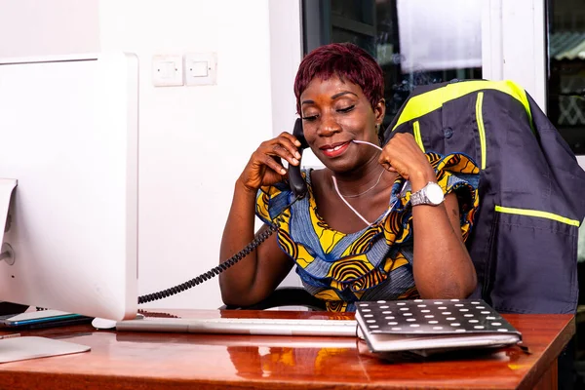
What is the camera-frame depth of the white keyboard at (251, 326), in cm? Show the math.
Edge pixels: (115, 324), (358, 329)
True span parallel to the image plane ≈ 39.9 cm
Apparent span = √((358 − 115)² + (329 − 324)²) = 243 px
Focal length ≈ 810 px
Depth = focal length × true span ÷ apparent span = 810 × 39.9 ÷ 243 = 133.0 cm
